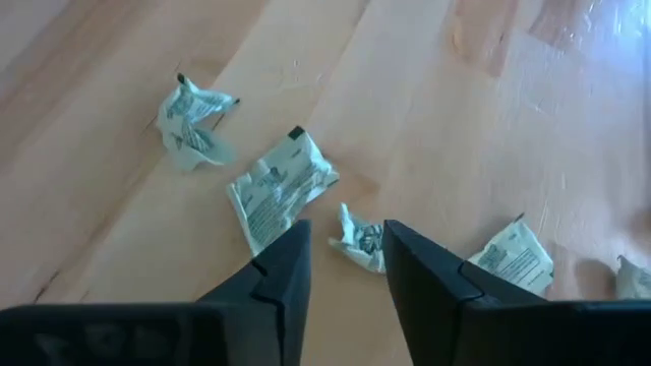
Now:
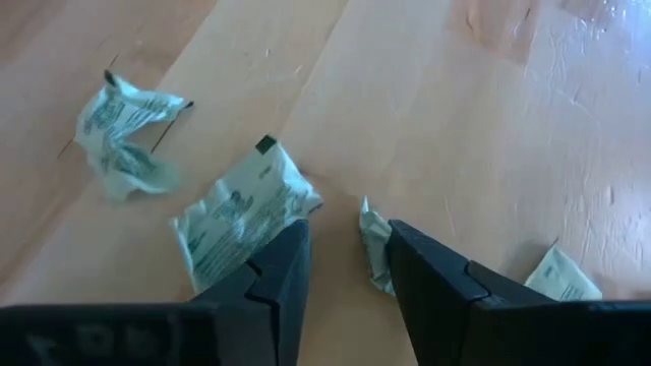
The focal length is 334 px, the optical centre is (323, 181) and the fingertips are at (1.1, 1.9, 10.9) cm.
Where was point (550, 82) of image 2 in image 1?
[519, 92]
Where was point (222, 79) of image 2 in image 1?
[261, 83]
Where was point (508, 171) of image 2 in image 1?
[484, 162]
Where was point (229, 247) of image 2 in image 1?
[270, 207]
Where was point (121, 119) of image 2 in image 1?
[192, 109]
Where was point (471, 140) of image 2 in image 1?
[455, 137]
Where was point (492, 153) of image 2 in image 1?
[472, 147]
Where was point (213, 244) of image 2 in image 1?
[258, 204]
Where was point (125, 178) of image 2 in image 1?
[195, 153]
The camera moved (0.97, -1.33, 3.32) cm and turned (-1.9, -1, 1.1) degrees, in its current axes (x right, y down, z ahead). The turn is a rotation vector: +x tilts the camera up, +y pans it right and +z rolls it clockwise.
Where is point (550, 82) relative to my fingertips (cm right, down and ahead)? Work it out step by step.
Same point in image 1: (519, 92)
Lens distortion: small
Without the rotation = (519, 92) rotated by (1.9, 1, -1.1) degrees = (527, 75)
Shift in x = 527 − 550 = -23 px
Pixels from centre = 527 − 323 = 204 px
Depth = (focal length × move right − pixels from centre × move ahead) / shift = (334 × 0.97 − 204 × 3.32) / (-23) = (323.98 − 677.28) / (-23) = -353.3 / (-23) = 15.4 cm
Right of the camera ≈ 10.7 cm
Down from the camera ≈ -4.6 cm
Offset = (right, down, depth) − fingertips = (10.7, -4.6, 15.4) − (1.1, 1.9, 10.9) = (9.6, -6.5, 4.5) cm
Between the fingers? no
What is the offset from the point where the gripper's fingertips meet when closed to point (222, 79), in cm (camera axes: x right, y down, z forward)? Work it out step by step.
Same point in image 1: (261, 83)
Lens distortion: small
Without the rotation = (261, 83) rotated by (1.9, 1, -1.1) degrees = (264, 72)
Shift in x = 264 − 222 = 42 px
Pixels from centre = 264 − 323 = -59 px
Depth = (focal length × move right − pixels from centre × move ahead) / shift = (334 × 0.97 − (-59) × 3.32) / 42 = (323.98 − (-195.88)) / 42 = 519.86 / 42 = 12.4 cm
Right of the camera = (x − centre x) × depth / focal length = (222 − 323) × 12.4 / 334 = -3.7 cm
Down from the camera = (y − centre y) × depth / focal length = (79 − 181) × 12.4 / 334 = -3.8 cm
Offset = (right, down, depth) − fingertips = (-3.7, -3.8, 12.4) − (1.1, 1.9, 10.9) = (-4.8, -5.7, 1.5) cm
Between the fingers? no
